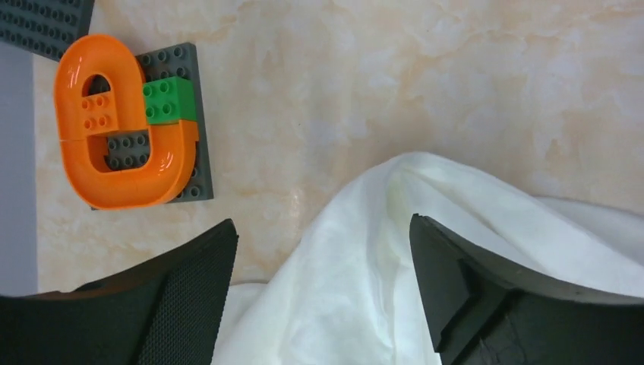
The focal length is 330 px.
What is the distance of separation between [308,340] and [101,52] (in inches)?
10.80

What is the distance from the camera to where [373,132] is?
235 millimetres

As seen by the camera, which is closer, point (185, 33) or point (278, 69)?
point (278, 69)

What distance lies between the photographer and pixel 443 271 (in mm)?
109

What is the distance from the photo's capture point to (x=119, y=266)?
0.310 metres

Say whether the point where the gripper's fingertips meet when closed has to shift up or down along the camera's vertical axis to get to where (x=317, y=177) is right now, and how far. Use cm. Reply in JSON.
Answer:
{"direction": "up", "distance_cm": 2.3}

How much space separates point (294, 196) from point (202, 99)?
0.113 metres

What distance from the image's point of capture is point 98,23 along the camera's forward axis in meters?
0.298

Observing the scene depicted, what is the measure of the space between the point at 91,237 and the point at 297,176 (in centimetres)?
22.5

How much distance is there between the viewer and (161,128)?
0.256 m

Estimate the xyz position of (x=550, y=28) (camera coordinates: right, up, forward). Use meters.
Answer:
(0.138, 0.095, 0.201)

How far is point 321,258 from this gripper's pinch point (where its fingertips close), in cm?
7.2

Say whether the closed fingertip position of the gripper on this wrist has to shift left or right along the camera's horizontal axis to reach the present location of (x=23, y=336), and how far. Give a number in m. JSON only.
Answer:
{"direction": "left", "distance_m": 0.044}

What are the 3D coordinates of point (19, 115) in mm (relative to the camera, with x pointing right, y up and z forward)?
(-327, 71, 345)

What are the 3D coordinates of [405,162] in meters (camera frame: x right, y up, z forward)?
(0.049, 0.013, 0.204)

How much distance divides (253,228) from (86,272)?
195 mm

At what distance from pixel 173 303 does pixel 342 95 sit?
0.618 ft

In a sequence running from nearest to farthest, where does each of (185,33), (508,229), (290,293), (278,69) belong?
(508,229) < (290,293) < (278,69) < (185,33)

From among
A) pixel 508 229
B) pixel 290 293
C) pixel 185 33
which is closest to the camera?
pixel 508 229

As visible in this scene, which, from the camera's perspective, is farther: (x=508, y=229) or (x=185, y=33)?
(x=185, y=33)

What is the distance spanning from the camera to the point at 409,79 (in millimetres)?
226

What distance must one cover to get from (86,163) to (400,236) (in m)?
0.264

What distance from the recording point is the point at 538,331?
6.1 cm

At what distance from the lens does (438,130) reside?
0.731 feet

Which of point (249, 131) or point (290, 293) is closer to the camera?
point (290, 293)

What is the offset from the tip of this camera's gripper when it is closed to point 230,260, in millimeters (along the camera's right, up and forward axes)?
(-40, -13, -13)

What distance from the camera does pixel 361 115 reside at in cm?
23.7
